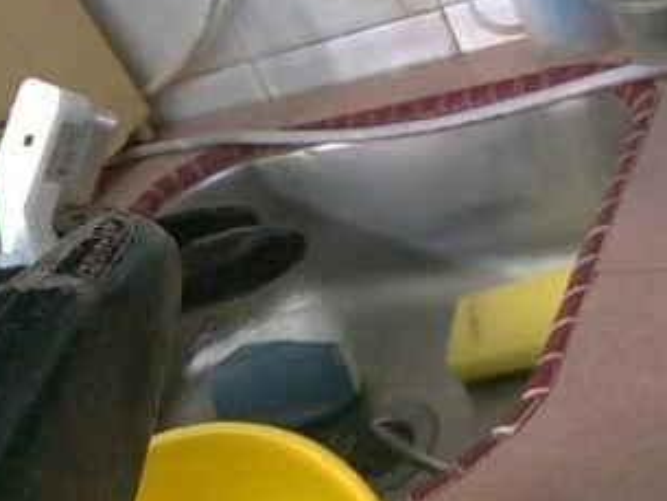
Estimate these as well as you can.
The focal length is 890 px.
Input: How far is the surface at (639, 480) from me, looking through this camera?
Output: 10.3 in
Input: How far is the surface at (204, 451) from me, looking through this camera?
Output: 9.1 in
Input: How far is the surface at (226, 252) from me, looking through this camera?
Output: 15.0 in
